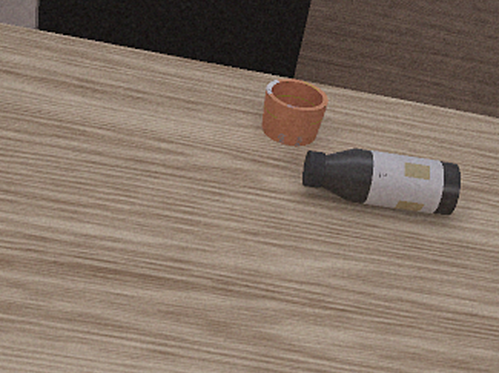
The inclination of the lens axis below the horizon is 34°.
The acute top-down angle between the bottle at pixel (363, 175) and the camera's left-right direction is 0°.
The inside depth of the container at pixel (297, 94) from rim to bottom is 3.7 centimeters.
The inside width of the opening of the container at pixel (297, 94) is 4.8 centimeters.
